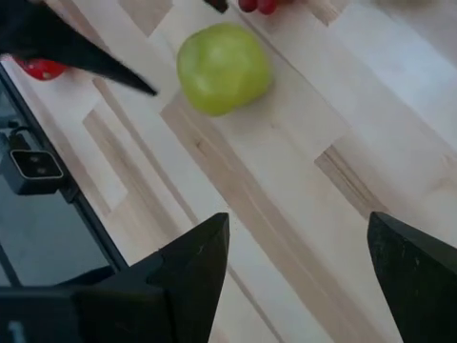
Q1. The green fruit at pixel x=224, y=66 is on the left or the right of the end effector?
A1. left

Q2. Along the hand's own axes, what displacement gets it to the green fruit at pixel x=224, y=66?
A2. left 4.7 centimetres, up 5.0 centimetres, forward 15.4 centimetres

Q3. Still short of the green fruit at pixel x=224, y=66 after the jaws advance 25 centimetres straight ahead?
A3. no

